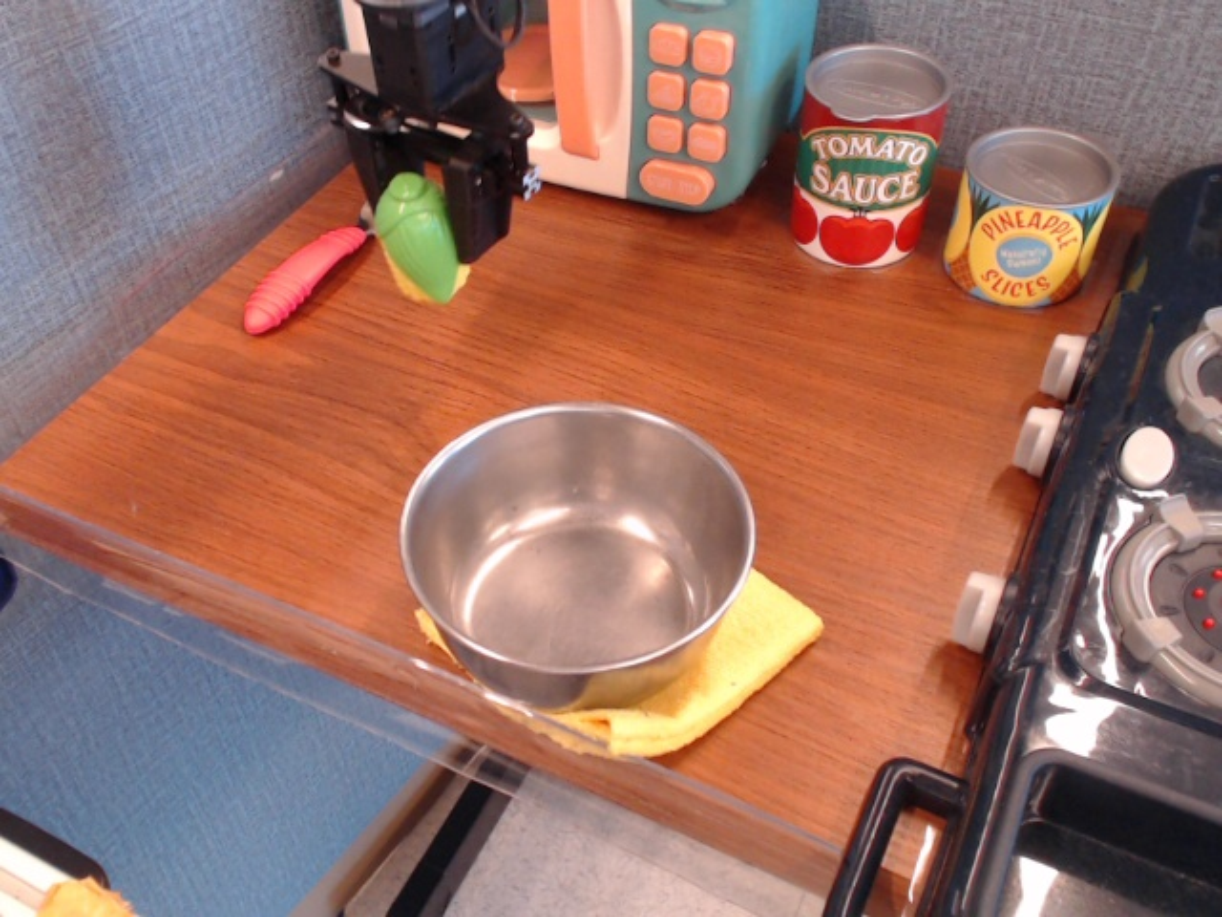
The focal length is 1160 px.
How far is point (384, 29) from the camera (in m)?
0.42
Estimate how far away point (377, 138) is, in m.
0.46
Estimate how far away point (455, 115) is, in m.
0.43
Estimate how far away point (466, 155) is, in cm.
44.0
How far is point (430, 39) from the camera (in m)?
0.42
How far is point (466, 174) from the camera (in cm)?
43.8
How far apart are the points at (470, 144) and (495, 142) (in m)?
0.009
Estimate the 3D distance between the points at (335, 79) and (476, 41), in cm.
6.7
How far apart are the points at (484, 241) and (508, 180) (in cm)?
4.2
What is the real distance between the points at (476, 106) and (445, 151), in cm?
2.4
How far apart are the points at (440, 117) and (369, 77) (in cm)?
4.3
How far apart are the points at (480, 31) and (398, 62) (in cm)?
3.5
